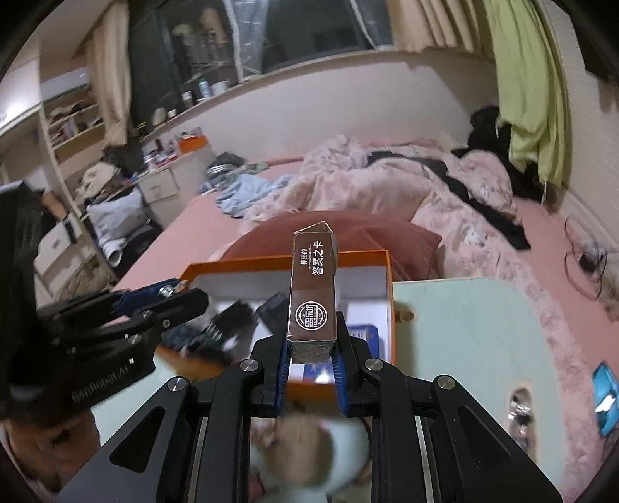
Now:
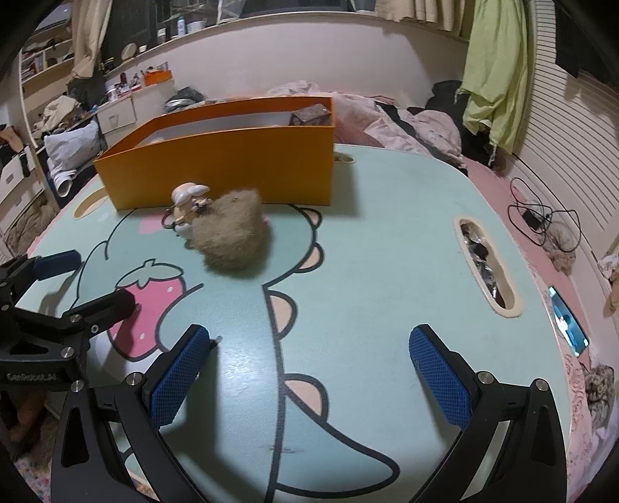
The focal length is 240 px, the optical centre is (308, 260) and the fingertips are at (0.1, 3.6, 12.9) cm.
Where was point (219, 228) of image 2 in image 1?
[289, 466]
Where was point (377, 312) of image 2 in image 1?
out of view
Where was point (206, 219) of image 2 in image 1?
[276, 453]
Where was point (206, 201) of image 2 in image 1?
[275, 434]
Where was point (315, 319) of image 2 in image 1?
out of view
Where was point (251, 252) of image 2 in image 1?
[317, 470]
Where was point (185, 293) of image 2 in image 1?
[264, 494]
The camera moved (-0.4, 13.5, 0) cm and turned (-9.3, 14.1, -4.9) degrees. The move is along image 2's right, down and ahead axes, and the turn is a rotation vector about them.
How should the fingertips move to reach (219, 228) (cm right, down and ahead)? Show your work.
In image 1: (289, 466)
Lens distortion: too large to triangulate
Estimated depth ≈ 13.0 cm
Right of the camera ≈ -5.1 cm
Down from the camera ≈ -1.8 cm
Offset = (right, down, depth) − fingertips = (-5.1, -1.8, 13.0) − (0.1, 3.6, 12.9) = (-5.2, -5.4, 0.1) cm
Would the fingertips close on that exact spot? no
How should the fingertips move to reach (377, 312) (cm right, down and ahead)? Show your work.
In image 1: out of view, so can't triangulate
Estimated depth ≈ 12.2 cm
Right of the camera ≈ 3.7 cm
Down from the camera ≈ 2.8 cm
Offset = (right, down, depth) − fingertips = (3.7, 2.8, 12.2) − (0.1, 3.6, 12.9) = (3.6, -0.8, -0.7) cm
Would the fingertips close on that exact spot? maybe
